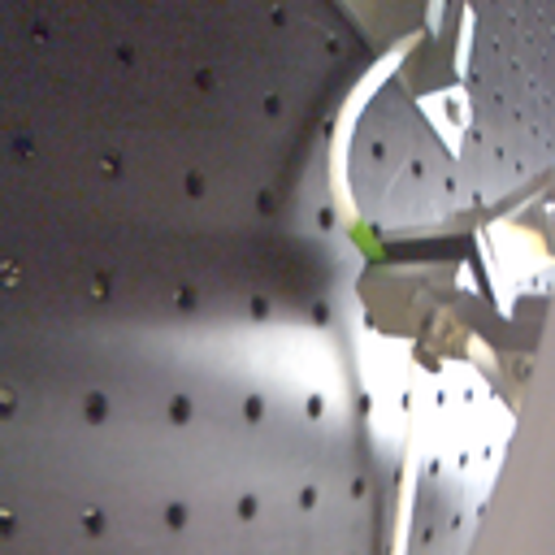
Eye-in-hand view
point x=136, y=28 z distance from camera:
12 centimetres
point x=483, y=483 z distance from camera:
22 centimetres
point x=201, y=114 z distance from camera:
13 centimetres
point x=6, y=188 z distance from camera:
10 centimetres
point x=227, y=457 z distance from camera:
13 centimetres
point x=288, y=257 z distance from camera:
15 centimetres
